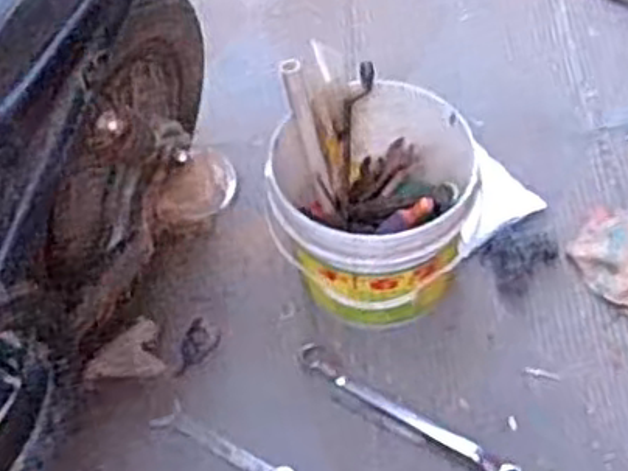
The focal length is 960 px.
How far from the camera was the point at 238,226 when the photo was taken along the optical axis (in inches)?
42.58

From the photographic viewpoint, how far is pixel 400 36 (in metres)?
1.317

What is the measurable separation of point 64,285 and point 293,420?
265mm

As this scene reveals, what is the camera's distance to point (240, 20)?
134.6 centimetres

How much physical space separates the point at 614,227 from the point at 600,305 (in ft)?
0.277

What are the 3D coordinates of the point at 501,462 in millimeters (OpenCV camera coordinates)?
(178, 215, 948)

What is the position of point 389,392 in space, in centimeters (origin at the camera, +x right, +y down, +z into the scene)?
(7.4, 15.5, 98.5)

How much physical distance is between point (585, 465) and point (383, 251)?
0.929 feet

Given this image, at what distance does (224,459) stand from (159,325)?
0.544ft

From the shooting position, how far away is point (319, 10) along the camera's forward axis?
1.364 m

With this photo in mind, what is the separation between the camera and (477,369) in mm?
1003

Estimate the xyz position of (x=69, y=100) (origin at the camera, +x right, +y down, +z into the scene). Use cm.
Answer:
(-17.4, -9.7, 67.0)

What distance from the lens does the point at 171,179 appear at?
93.0 centimetres

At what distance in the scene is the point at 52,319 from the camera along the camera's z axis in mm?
902

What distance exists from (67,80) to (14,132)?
0.172 ft

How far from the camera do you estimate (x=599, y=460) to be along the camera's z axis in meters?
0.944

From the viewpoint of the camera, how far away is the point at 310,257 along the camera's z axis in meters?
0.953

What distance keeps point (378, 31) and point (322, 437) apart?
23.96 inches
